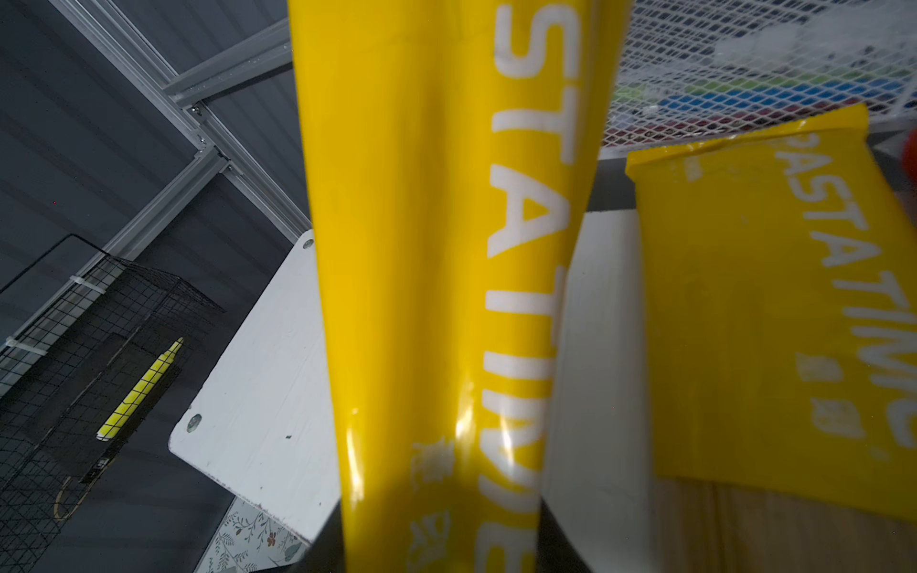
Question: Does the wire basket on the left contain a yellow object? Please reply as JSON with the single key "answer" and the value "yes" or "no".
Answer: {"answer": "yes"}

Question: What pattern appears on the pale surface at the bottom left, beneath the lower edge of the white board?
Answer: The surface bears a floral pattern of sprigs and leaves.

Question: For the fingertips to meet the bag at (436, 249), what sideways, vertical and forward/back shift is required, in inches?
Answer: Left by 0.0 inches / up by 2.6 inches / back by 0.3 inches

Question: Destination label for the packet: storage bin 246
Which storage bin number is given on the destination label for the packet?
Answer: Storage bin 246

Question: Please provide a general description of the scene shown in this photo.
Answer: Two glossy yellow packets with white lettering are visible, one upright in the centre foreground and the other on the right, near a white board. A dark ribbed wall with metal framing stands behind them, with a black wire basket at the left. White mesh with colourful items behind it appears at the upper right.

